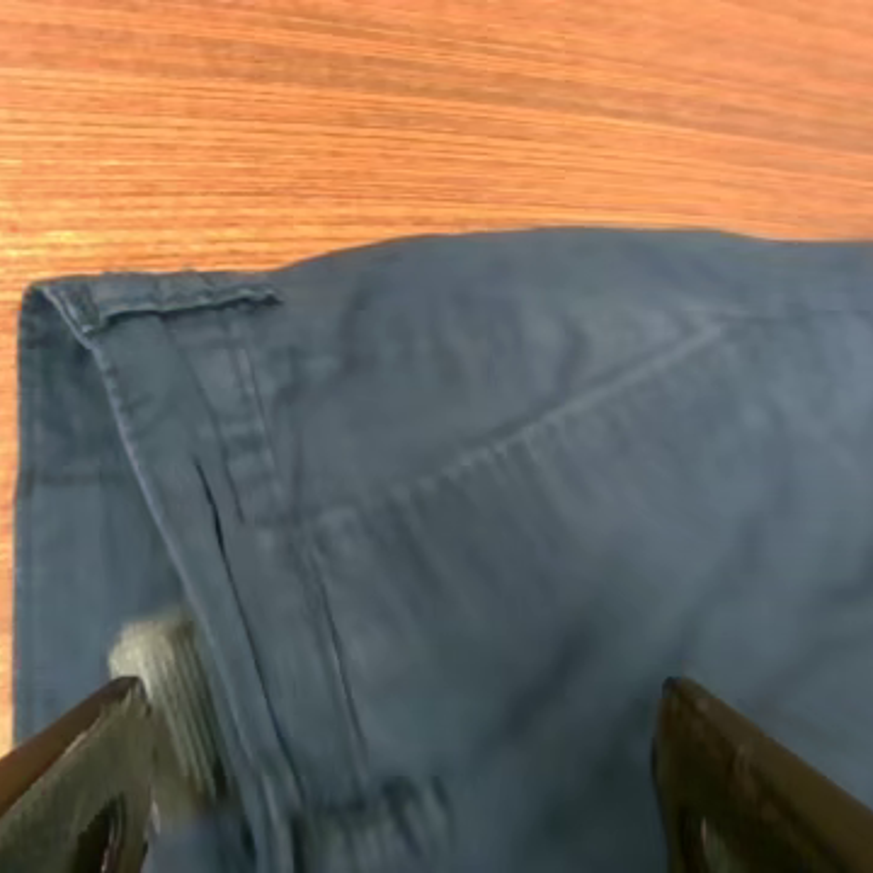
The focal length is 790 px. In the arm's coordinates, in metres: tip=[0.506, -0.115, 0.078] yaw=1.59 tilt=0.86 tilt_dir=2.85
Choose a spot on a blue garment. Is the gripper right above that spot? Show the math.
Blue garment: pixel (515, 474)
Going straight down, the gripper lands at: (275, 719)
Gap right in the picture ~ 0.058 m
Gap up in the picture ~ 0.062 m
Picture right, in the arm's axes = (cos(yaw), sin(yaw)) = (cos(1.59), sin(1.59)) = (-0.019, 1.000)
Picture up, in the arm's axes = (-sin(yaw), cos(yaw)) = (-1.000, -0.019)
Move = gap right * picture right + gap up * picture up = 0.058 * (-0.019, 1.000) + 0.062 * (-1.000, -0.019) = (-0.063, 0.057) m
New position = tip + move = (0.506, -0.115) + (-0.063, 0.057) = (0.443, -0.058) m
Length of the move = sqrt((-0.063)**2 + 0.057**2) = 0.085 m
Lined up (within 0.02 m)? 0.085 >= 0.02, so no
